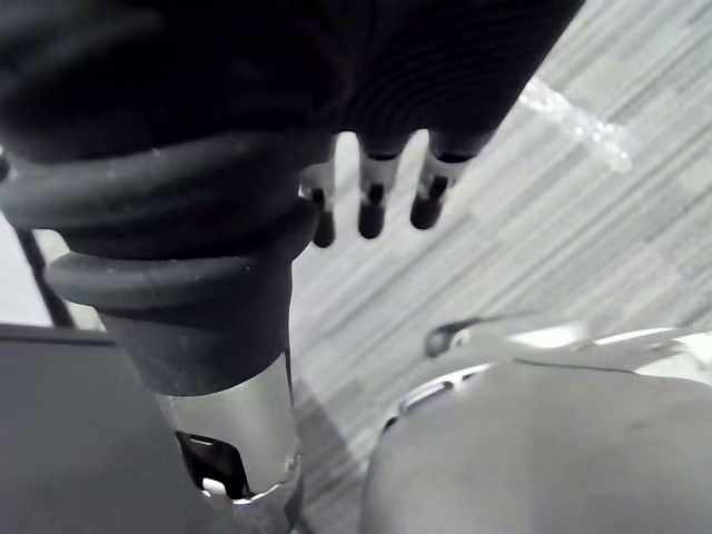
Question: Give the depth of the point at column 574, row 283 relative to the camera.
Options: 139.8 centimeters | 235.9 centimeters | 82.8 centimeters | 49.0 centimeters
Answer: 49.0 centimeters

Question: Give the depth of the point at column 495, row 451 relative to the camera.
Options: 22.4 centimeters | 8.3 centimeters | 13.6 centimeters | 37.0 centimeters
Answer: 13.6 centimeters

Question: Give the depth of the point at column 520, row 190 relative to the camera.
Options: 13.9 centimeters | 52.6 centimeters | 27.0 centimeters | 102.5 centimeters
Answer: 52.6 centimeters

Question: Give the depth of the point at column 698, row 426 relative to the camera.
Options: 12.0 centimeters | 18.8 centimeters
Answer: 12.0 centimeters

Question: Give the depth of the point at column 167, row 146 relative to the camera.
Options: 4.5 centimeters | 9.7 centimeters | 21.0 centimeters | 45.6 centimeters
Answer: 4.5 centimeters

